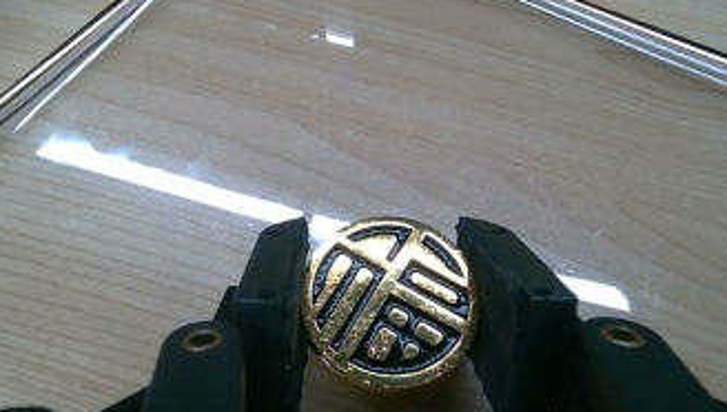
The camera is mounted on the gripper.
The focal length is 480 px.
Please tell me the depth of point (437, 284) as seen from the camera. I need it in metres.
0.081 m
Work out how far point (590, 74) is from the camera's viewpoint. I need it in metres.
0.156 m
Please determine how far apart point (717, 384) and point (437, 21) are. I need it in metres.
0.128 m
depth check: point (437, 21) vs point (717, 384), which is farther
Point (437, 21)
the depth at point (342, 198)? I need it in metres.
0.131 m
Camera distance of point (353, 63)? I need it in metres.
0.153 m
